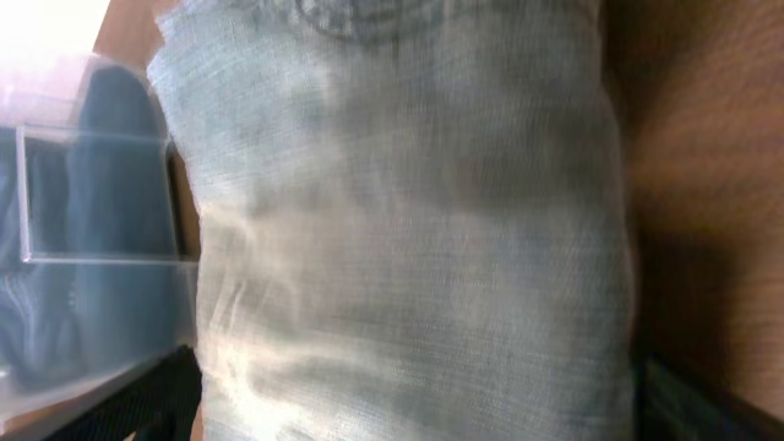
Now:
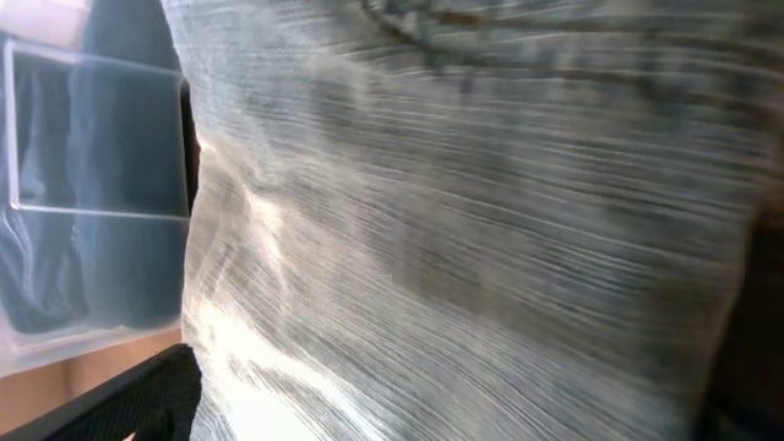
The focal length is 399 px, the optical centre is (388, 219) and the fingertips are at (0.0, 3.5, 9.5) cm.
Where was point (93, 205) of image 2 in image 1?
[95, 259]
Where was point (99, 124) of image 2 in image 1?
[97, 189]
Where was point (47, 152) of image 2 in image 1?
[47, 223]
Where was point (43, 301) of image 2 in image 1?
[43, 366]
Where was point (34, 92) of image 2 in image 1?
[35, 174]
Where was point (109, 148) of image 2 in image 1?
[106, 210]
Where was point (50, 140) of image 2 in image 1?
[51, 213]
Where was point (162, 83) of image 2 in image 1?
[150, 151]
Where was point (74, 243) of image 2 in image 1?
[72, 306]
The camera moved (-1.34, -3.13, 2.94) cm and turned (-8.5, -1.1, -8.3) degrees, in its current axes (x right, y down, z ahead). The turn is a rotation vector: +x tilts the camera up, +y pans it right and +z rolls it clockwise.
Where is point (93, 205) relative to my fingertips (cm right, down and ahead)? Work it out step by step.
In image 1: (95, 259)
Lens distortion: small
With the camera's turn undone = (95, 259) rotated by (8.5, 1.1, 8.3) degrees = (107, 158)
Disparity in y = 158 - 205 = -47 px
Pixels from centre = 158 - 219 = -61 px
Depth = (focal length * move down - pixels from centre * move ahead) / disparity = (399 * (-3.13) - (-61) * 2.94) / (-47) = (-1248.87 - (-179.34)) / (-47) = -1069.53 / (-47) = 22.8 cm
Right of the camera ~ -17.1 cm
Down from the camera ~ -0.8 cm
From the fingertips = (right, down, depth) - fingertips = (-17.1, -0.8, 22.8) - (0.0, 3.5, 9.5) = (-17.1, -4.3, 13.3) cm
Between the fingers? no
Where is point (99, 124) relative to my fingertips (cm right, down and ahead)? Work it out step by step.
In image 1: (97, 189)
Lens distortion: small
With the camera's turn undone = (97, 189) rotated by (8.5, 1.1, 8.3) degrees = (112, 87)
Disparity in y = 87 - 124 = -37 px
Pixels from centre = 87 - 219 = -132 px
Depth = (focal length * move down - pixels from centre * move ahead) / disparity = (399 * (-3.13) - (-132) * 2.94) / (-37) = (-1248.87 - (-388.08)) / (-37) = -860.79 / (-37) = 23.3 cm
Right of the camera ~ -17.1 cm
Down from the camera ~ -5.6 cm
From the fingertips = (right, down, depth) - fingertips = (-17.1, -5.6, 23.3) - (0.0, 3.5, 9.5) = (-17.1, -9.1, 13.8) cm
Between the fingers? no
